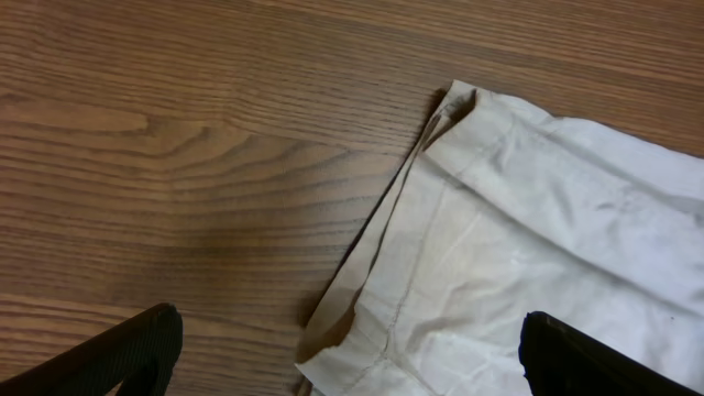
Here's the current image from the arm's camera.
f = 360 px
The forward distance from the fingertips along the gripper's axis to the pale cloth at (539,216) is 0.152 metres.
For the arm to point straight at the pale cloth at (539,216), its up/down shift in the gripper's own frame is 0.050 metres down.
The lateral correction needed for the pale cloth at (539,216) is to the right.
